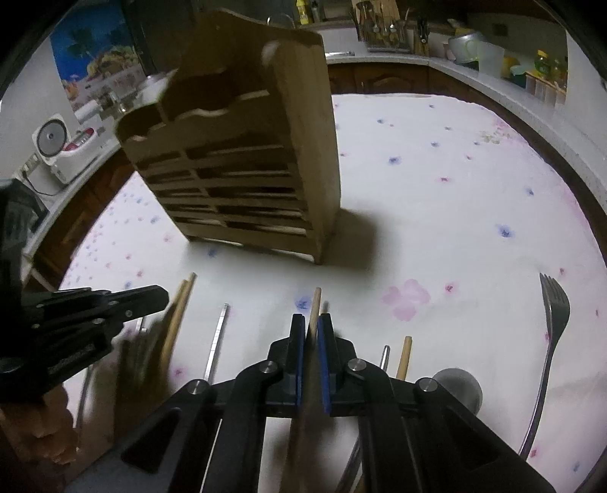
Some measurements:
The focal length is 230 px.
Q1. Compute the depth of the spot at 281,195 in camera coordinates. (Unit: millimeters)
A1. Roughly 125 mm.

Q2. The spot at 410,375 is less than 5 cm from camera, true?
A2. Nope.

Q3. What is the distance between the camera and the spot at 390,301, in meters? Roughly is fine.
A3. Roughly 0.14 m.

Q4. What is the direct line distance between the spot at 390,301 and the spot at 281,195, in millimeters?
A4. Roughly 90 mm.

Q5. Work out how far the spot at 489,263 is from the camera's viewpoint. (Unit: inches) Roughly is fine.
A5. Roughly 5 in.

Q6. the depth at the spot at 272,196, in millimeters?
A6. Roughly 128 mm.

